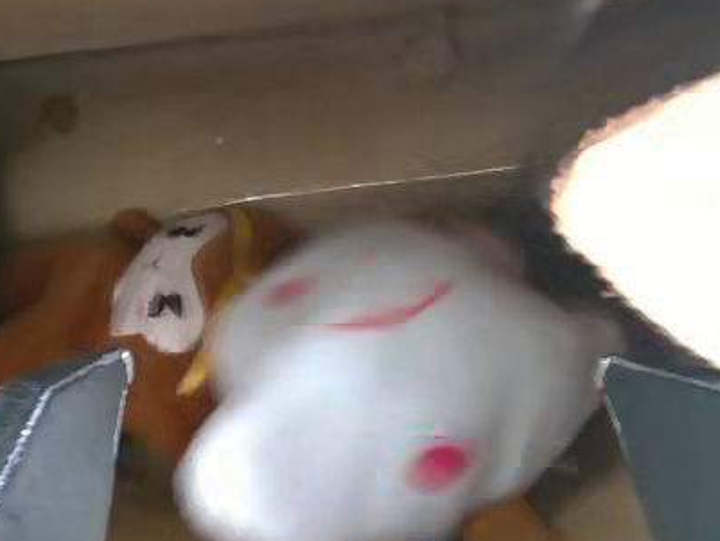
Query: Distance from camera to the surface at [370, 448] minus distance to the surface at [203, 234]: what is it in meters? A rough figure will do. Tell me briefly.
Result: Something like -0.06m.
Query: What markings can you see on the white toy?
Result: It has a curved red line and pinkish-red spots on it.
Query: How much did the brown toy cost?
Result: I can't tell from a photo.
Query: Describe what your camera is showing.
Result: Two gripper jaws are in front of a blurry white plush-like toy and a brown toy with a pale face, with a beige surface behind them and a bright white shape on the right.
